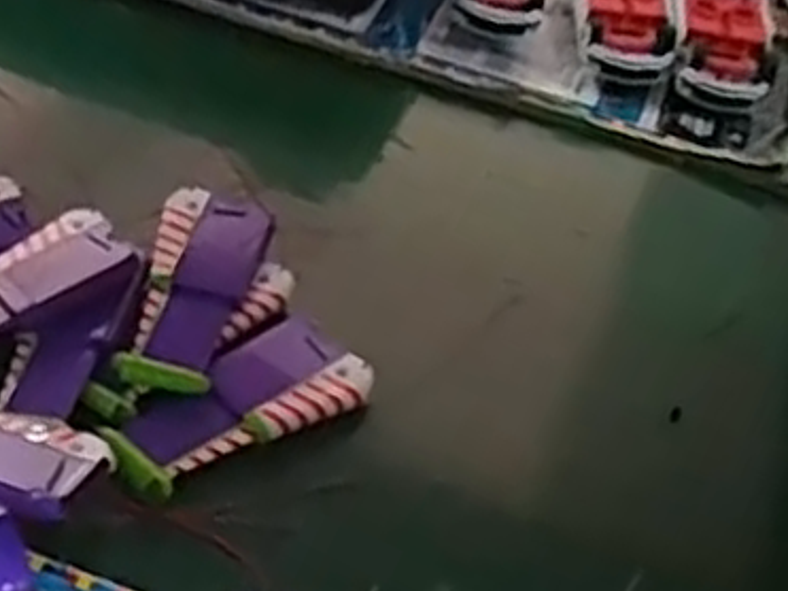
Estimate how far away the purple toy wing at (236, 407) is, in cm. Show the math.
Endpoints: (119, 475), (357, 355)
True size ≈ 11.5 cm
Size in the image = √((357 - 119)² + (475 - 355)²) = 267 px
Focal length ≈ 1350 px
Depth = focal length · true size / size in the image = 1350 · 11.5 / 267 = 58.1 cm
